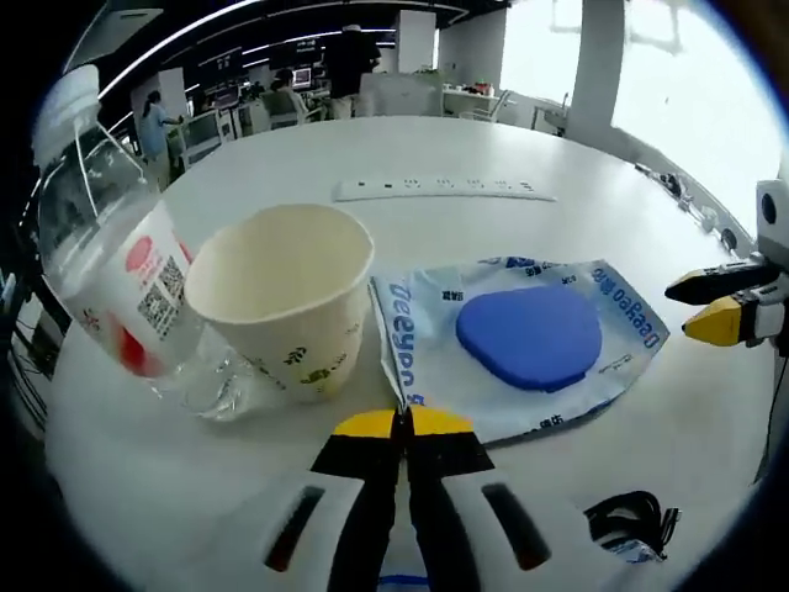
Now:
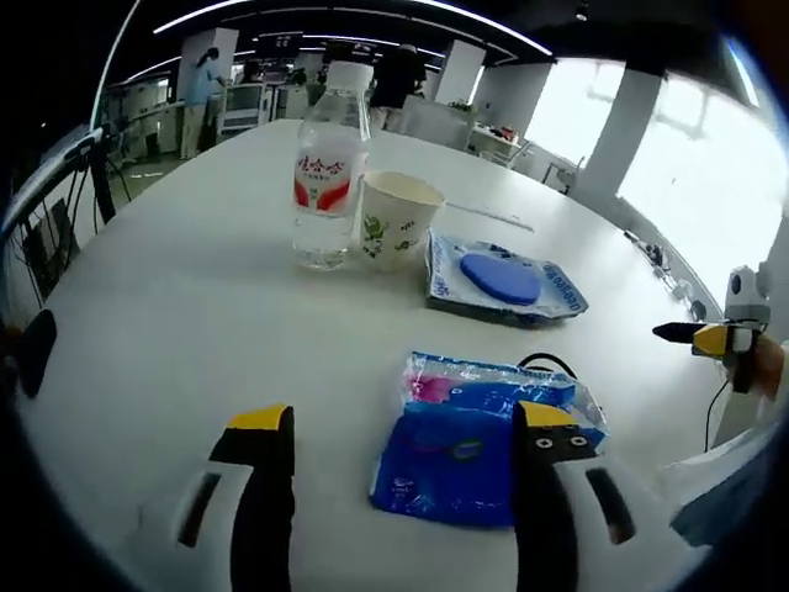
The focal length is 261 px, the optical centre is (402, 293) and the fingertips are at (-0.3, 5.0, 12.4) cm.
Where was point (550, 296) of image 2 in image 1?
[615, 333]
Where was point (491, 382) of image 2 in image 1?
out of view
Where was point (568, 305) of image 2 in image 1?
[642, 340]
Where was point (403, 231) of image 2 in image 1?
[295, 365]
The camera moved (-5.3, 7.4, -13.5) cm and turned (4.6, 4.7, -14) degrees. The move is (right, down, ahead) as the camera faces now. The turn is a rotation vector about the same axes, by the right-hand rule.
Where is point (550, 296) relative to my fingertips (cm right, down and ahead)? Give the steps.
Match in image 1: (615, 333)
Lens distortion: too large to triangulate
Depth ≈ 29.1 cm
Right of the camera ≈ 18.7 cm
Down from the camera ≈ 0.4 cm
Offset = (right, down, depth) - fingertips = (18.7, 0.4, 29.1) - (-0.3, 5.0, 12.4) = (19.0, -4.6, 16.7) cm
Would closing now pinch that exact spot? no
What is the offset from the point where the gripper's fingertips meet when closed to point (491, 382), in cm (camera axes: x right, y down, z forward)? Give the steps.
Match in image 1: out of view, so can't triangulate
Depth ≈ 15.0 cm
Right of the camera ≈ 5.6 cm
Down from the camera ≈ 5.6 cm
Offset = (right, down, depth) - fingertips = (5.6, 5.6, 15.0) - (-0.3, 5.0, 12.4) = (5.9, 0.6, 2.6) cm
Would closing now pinch that exact spot? no
